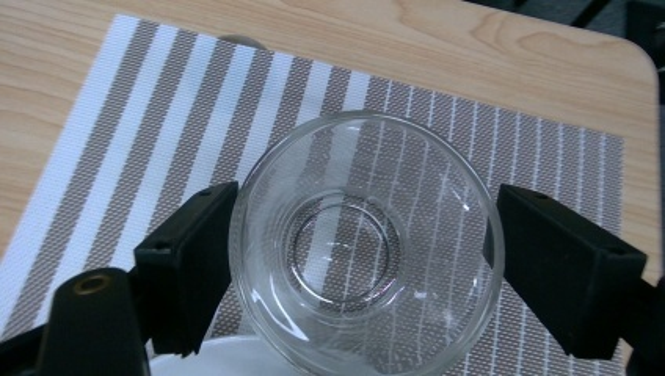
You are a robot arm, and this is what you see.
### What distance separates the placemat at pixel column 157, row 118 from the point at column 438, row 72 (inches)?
~6.2 inches

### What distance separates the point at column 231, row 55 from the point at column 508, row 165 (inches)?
~6.6 inches

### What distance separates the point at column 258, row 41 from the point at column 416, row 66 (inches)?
~3.6 inches

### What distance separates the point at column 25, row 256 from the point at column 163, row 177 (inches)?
~2.8 inches

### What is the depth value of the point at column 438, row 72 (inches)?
~7.8 inches

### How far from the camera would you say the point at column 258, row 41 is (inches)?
~7.7 inches

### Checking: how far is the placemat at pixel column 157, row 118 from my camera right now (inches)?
~7.1 inches

